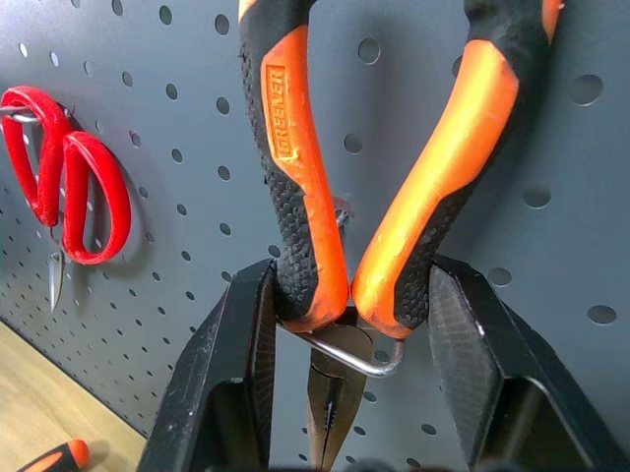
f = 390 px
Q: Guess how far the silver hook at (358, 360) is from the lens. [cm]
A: 9.5
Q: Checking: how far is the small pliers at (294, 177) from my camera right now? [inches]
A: 2.9
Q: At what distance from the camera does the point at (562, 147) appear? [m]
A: 0.095
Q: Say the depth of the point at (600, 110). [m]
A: 0.088
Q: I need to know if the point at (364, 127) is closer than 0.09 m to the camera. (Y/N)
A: N
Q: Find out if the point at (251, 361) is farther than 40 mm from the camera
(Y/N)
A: Y
